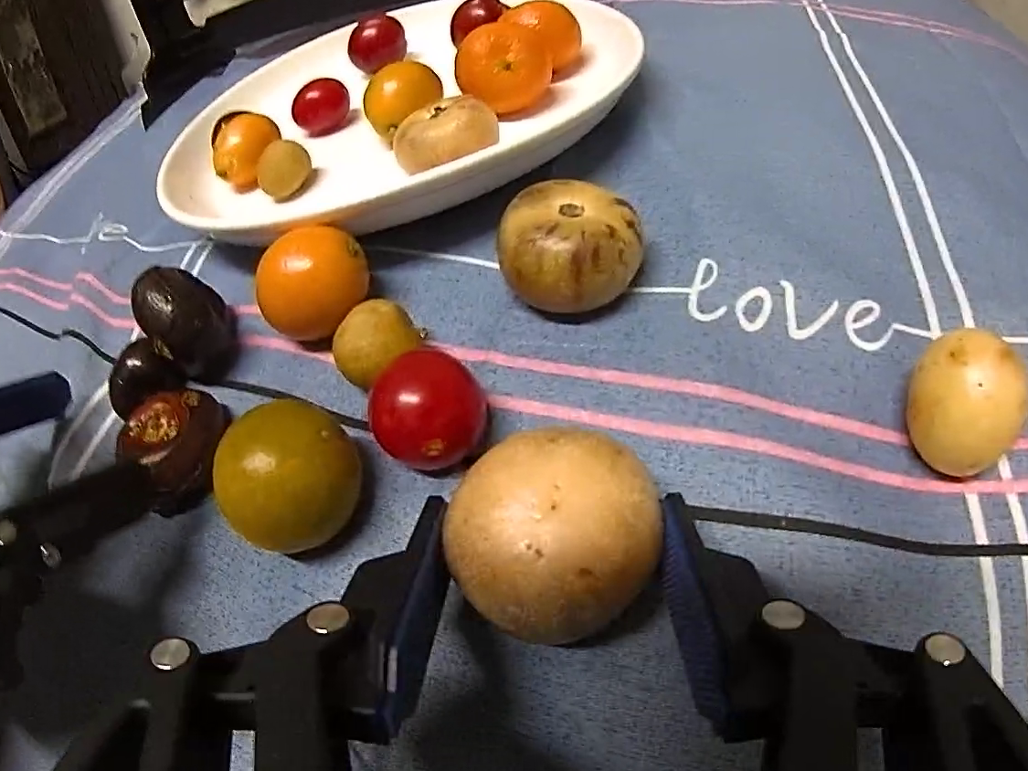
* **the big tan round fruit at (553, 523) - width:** 4.3 centimetres
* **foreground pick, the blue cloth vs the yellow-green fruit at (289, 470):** the yellow-green fruit
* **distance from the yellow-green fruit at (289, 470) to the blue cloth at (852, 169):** 22.1 centimetres
